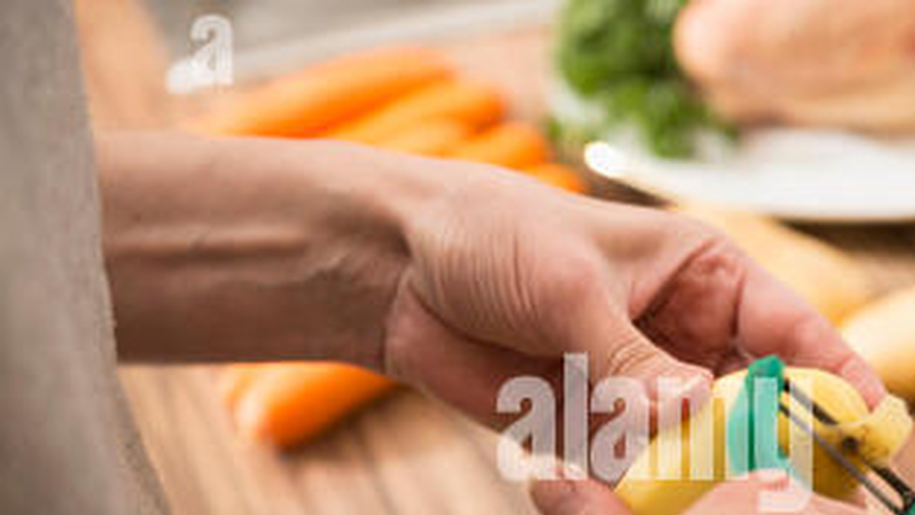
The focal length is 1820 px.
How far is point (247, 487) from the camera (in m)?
0.747
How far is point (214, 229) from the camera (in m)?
0.614
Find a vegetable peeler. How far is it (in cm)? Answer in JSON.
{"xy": [767, 452], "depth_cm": 51.9}
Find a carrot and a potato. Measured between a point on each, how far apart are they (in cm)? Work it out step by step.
Carrot: pixel (328, 95), depth ≈ 89.0 cm
Potato: pixel (793, 258), depth ≈ 77.6 cm
Offset in the image plane ≈ 23.8 cm
Depth offset = 89.0 − 77.6 = 11.4 cm
Distance = √(offset in the image plane² + depth offset²) = √(23.8² + 11.4²) = 26.4 cm
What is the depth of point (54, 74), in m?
0.472
